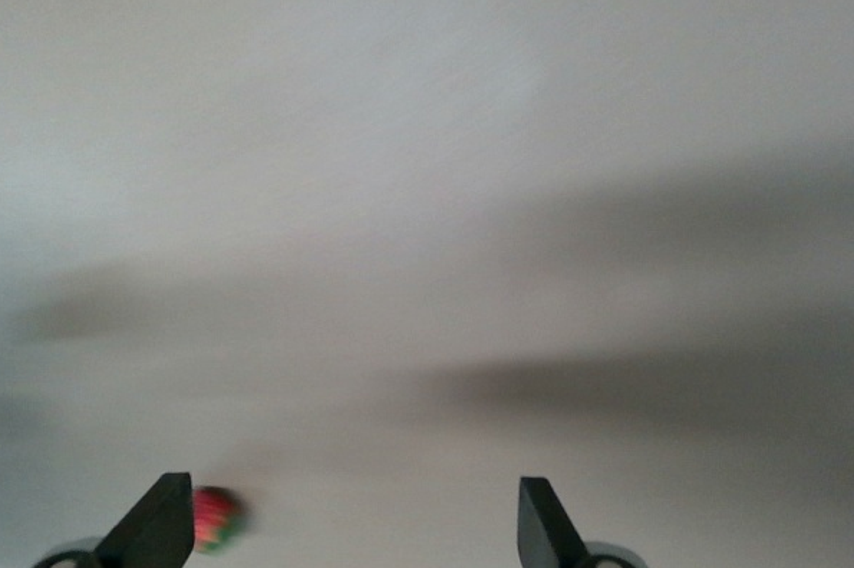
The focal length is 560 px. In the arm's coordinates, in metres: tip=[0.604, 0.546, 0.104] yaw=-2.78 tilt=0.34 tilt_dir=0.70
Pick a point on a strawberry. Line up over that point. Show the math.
Strawberry: at (216, 517)
Spot straight below the gripper: (446, 362)
Error right in the picture ≈ -0.134 m
Error up in the picture ≈ -0.109 m
Picture right, in the arm's axes = (cos(yaw), sin(yaw)) = (cos(-2.78), sin(-2.78)) = (-0.935, -0.354)
Picture up, in the arm's axes = (-sin(yaw), cos(yaw)) = (0.354, -0.935)
Move = error right · picture right + error up · picture up = -0.134 · (-0.935, -0.354) + (-0.109) · (0.354, -0.935) = (0.087, 0.149) m
New position = tip + move = (0.604, 0.546) + (0.087, 0.149) = (0.691, 0.695) m
Distance to move = √(0.087² + 0.149²) = 0.173 m
Lined up before the move (within 0.02 m)? 0.173 ≥ 0.02, so no
